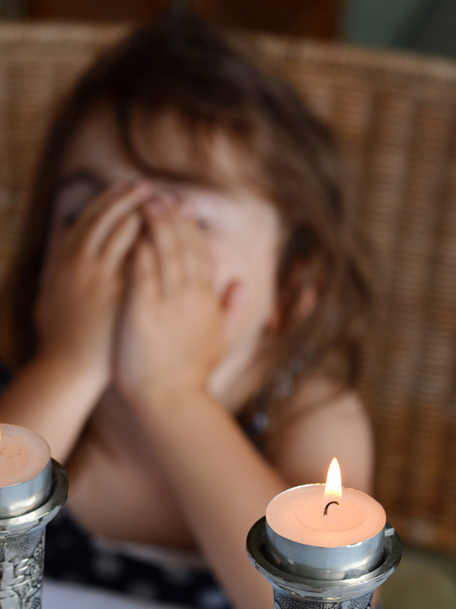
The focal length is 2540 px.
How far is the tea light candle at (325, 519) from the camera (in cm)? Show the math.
Edge pixels: (265, 518), (386, 518)
Real size ≈ 3.9 cm
Apparent size = 386 - 265 = 121 px
Depth = focal length * real size / apparent size = 2540 * 3.9 / 121 = 81.9 cm
